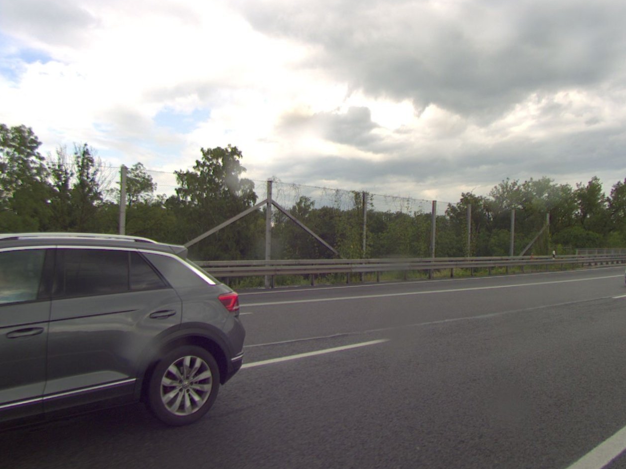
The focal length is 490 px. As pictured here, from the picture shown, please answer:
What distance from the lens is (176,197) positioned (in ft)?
188

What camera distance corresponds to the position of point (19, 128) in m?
42.0

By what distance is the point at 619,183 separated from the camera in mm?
77826

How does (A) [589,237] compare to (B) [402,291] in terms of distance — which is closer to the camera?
(B) [402,291]

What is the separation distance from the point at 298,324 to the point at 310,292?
20.0 ft

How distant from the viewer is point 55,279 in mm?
3516

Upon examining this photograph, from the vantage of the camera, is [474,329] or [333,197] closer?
[474,329]

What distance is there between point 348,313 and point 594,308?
6128 mm

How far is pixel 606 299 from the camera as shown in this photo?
552 inches

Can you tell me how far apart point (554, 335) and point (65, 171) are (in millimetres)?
68682

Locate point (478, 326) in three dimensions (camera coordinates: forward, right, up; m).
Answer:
(9.10, 3.02, -1.62)

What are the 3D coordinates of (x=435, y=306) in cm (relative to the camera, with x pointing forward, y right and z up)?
(1189, 293, -167)

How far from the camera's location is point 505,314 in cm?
1086

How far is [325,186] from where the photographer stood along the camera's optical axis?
22618 mm

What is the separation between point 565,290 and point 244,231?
4240 centimetres

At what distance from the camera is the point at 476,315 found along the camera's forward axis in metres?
10.4

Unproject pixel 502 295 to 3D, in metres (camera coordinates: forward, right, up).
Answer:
(14.97, 5.66, -1.76)

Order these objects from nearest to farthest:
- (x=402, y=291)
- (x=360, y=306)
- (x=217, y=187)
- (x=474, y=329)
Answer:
(x=474, y=329)
(x=360, y=306)
(x=402, y=291)
(x=217, y=187)

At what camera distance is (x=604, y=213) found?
246ft

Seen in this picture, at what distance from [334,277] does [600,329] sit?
15113 mm

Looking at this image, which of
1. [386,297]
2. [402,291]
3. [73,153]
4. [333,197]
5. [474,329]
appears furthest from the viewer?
[73,153]

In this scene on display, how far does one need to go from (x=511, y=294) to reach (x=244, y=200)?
4428cm

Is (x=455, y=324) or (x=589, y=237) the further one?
(x=589, y=237)
